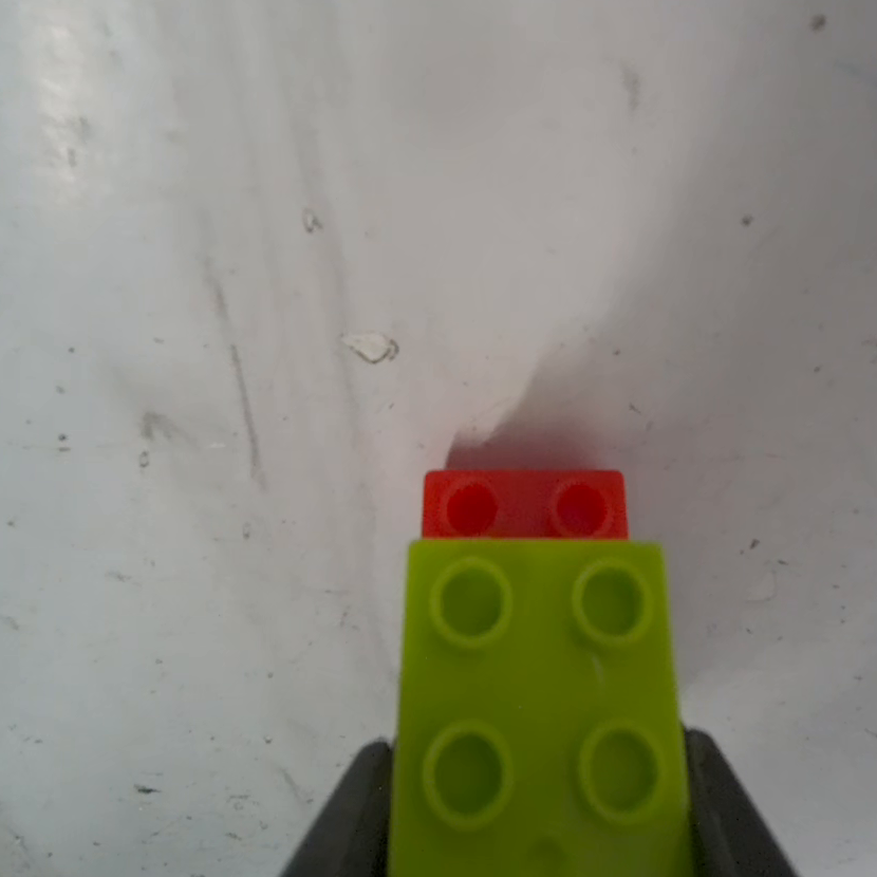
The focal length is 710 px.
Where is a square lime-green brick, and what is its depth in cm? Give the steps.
Location: (543, 857)
Edges: (393, 772), (686, 772)
Size in the image = 686 - 393 = 293 px
True size: about 3.1 cm
Depth = focal length * true size / size in the image = 710 * 3.1 / 293 = 7.5 cm
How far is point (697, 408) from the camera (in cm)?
11.3
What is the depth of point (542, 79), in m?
0.081
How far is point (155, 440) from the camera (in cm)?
11.3
